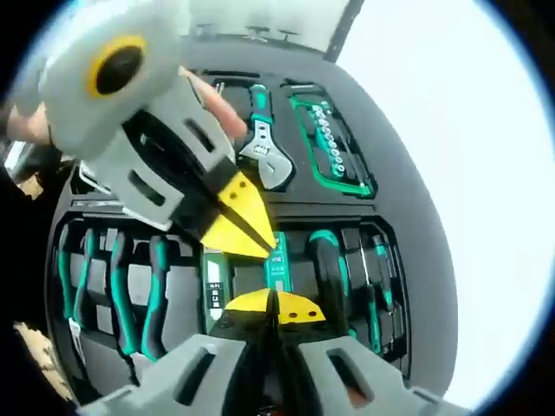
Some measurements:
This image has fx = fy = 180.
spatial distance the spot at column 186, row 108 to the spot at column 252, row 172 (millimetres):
88
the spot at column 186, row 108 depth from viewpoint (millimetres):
87
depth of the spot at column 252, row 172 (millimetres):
165
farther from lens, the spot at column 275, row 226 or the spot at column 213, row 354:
spot at column 275, row 226
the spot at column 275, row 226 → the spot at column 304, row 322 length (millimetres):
91
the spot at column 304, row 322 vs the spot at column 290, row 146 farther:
spot at column 290, row 146
